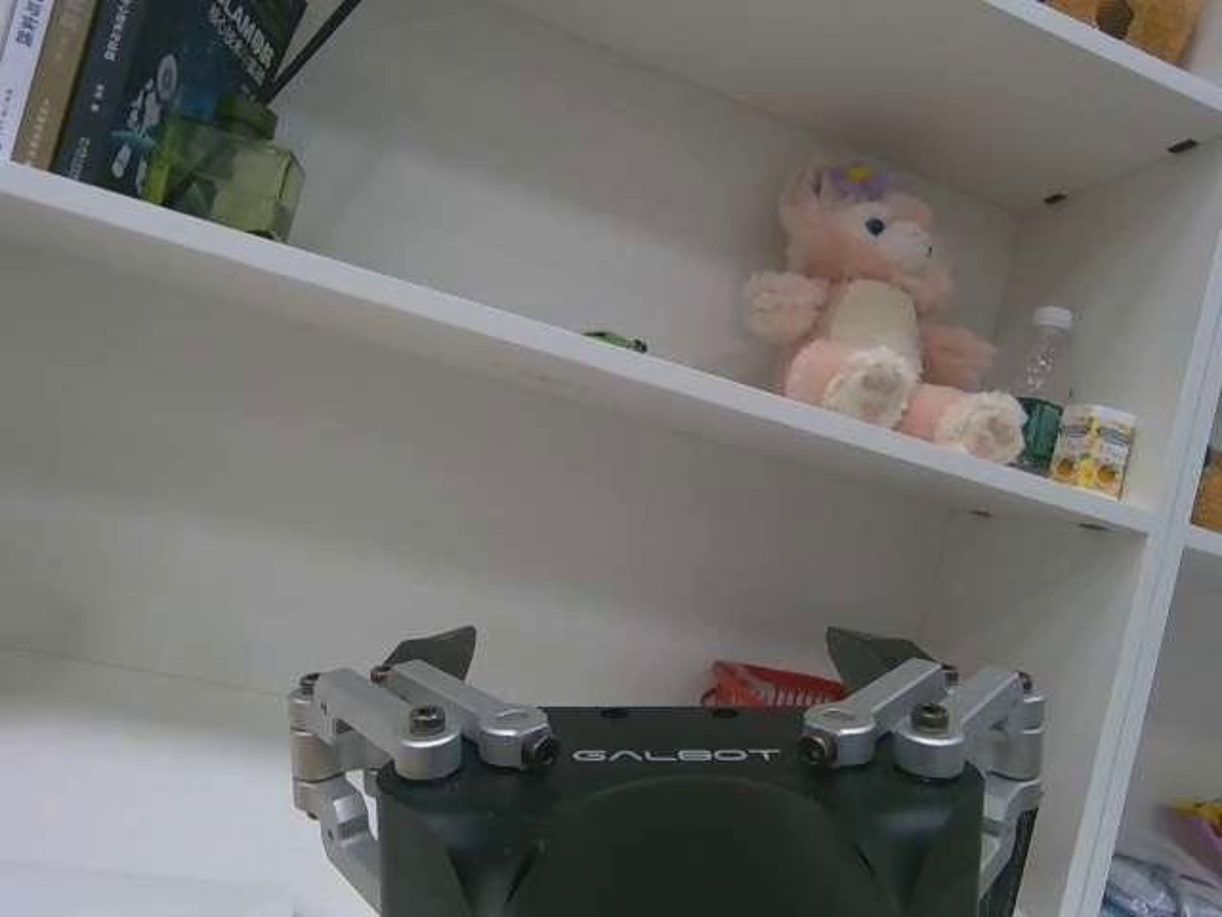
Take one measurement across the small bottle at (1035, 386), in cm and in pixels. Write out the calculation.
Actual size ≈ 5.5 cm
Opposite edges: (1014, 380), (1069, 396)
Size in pixels = sqrt((1069 - 1014)^2 + (396 - 380)^2) = 57 px
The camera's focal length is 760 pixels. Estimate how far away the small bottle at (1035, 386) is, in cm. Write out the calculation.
Depth = focal length * actual size / size in pixels = 760 * 5.5 / 57 = 73.3 cm
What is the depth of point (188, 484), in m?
0.654
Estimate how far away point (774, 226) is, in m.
0.774
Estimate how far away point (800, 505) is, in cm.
78.9
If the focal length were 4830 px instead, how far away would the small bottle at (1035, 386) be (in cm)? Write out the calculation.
Depth = focal length * actual size / size in pixels = 4830 * 5.5 / 57 = 466.1 cm
